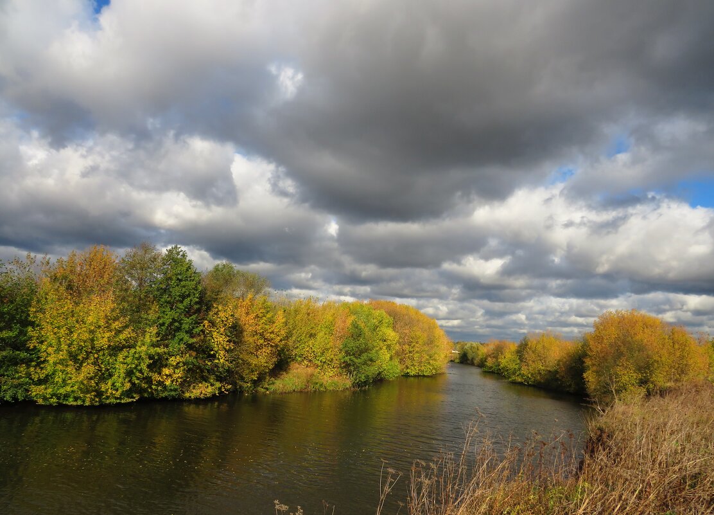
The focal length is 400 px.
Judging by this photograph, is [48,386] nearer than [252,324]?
Yes

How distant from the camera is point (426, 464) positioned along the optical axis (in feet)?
91.5

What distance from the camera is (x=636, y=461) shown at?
1172 centimetres

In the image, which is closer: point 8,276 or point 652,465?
point 652,465

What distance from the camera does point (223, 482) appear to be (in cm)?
2295

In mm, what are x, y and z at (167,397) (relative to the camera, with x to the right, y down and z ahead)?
(-22267, 16352, 47188)

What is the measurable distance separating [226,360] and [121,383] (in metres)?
14.2

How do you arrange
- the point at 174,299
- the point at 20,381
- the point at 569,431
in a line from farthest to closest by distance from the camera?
the point at 174,299
the point at 20,381
the point at 569,431

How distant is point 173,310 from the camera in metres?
47.7

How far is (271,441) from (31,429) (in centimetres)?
1730

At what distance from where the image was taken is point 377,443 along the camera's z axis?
33.7 m

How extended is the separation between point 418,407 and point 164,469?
1452 inches

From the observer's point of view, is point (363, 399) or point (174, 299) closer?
point (174, 299)

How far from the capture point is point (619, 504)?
902 cm

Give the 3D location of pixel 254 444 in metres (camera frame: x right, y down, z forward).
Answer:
(-7.81, 14.25, 30.66)

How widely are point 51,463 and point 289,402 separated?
99.5 feet

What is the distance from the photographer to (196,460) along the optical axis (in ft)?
86.1

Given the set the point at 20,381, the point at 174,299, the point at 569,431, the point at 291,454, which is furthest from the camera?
the point at 174,299

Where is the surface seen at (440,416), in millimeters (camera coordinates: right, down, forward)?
(9971, 19019, 48219)

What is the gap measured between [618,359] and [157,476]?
66.2 meters

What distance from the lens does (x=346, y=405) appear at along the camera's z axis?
170 feet

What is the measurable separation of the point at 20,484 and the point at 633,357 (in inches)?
2819

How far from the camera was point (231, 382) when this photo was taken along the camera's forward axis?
5512cm
